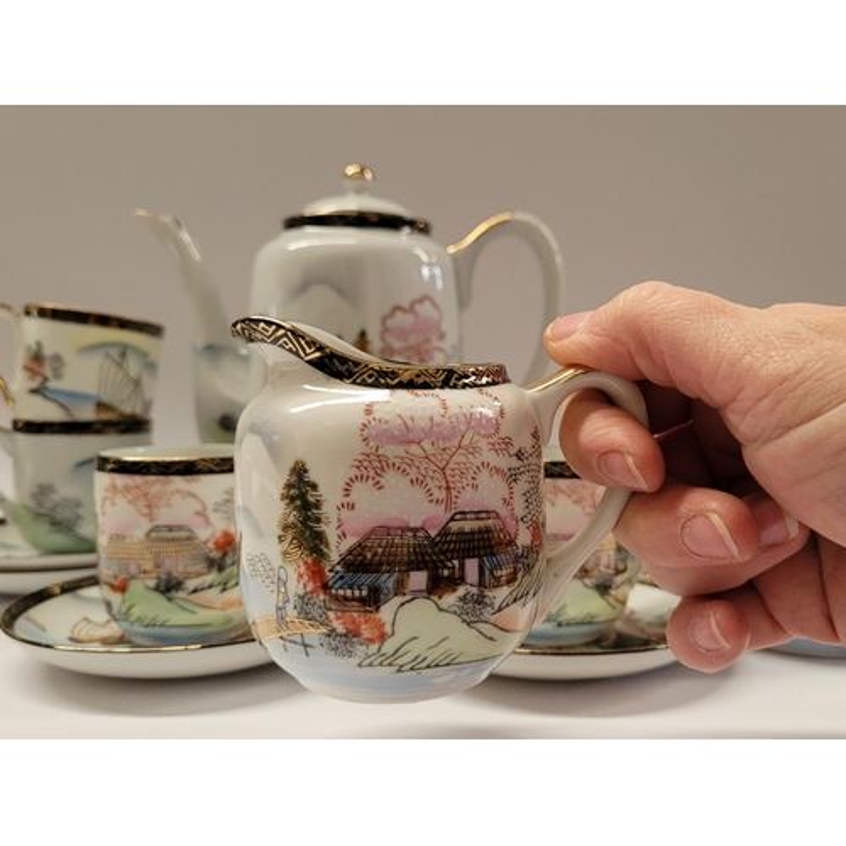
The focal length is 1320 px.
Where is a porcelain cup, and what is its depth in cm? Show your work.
Position in the image: (170, 543)
Opposite edges: (156, 447), (183, 643)
Size in pixels = sqrt((183 - 156)**2 + (643 - 447)**2) = 198 px
True size ~ 6.2 cm
Depth = focal length * true size / size in pixels = 1320 * 6.2 / 198 = 41.3 cm
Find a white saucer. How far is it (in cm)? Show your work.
Position in the image: (606, 648)
Opposite edges: (494, 674), (677, 601)
Size in pixels = sqrt((677 - 494)**2 + (674 - 601)**2) = 197 px
True size ~ 6.1 cm
Depth = focal length * true size / size in pixels = 1320 * 6.1 / 197 = 40.9 cm
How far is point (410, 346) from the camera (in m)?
0.415
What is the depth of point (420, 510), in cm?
30.3
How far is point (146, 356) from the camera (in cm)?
51.1
